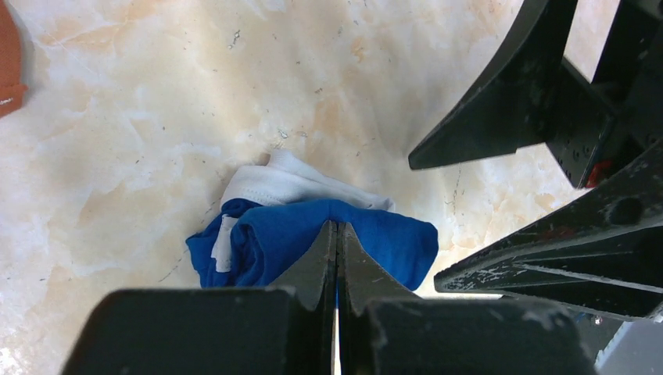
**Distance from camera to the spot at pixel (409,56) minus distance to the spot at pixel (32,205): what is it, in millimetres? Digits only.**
91

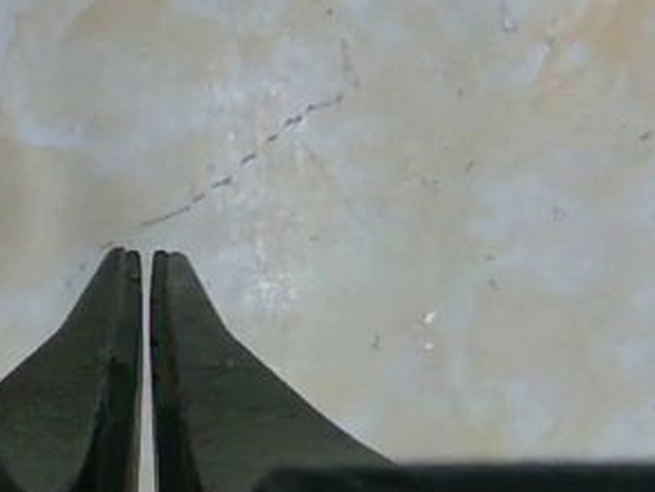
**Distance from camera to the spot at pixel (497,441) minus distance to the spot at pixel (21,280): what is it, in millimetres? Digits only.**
57

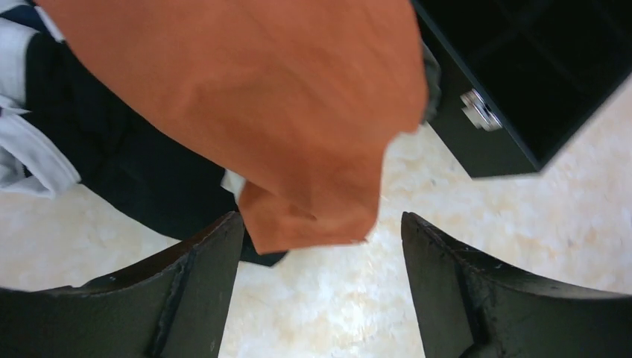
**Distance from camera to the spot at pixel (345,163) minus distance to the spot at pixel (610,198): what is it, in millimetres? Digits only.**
-79

